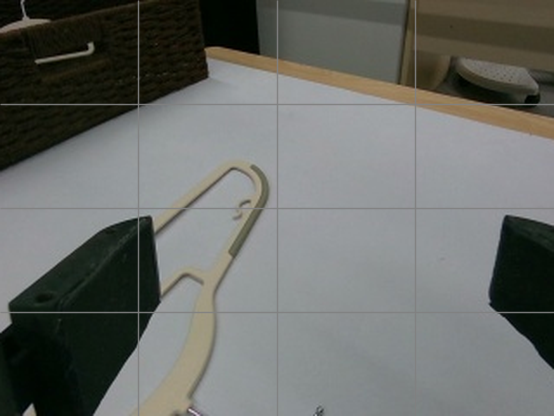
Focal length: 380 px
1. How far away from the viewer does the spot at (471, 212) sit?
Close to 11.9 inches.
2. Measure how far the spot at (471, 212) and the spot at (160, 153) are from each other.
Roughly 12.4 inches.
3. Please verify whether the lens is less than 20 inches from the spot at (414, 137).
Yes.
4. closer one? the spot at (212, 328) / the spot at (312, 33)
That's the spot at (212, 328).
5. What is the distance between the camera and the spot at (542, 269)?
Looks like 3.1 inches.
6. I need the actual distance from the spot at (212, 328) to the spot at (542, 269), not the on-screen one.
About 7.9 inches apart.
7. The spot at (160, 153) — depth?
Around 16.4 inches.
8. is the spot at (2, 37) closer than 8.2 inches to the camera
No.
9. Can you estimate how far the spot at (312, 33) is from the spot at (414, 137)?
Roughly 55.2 inches.
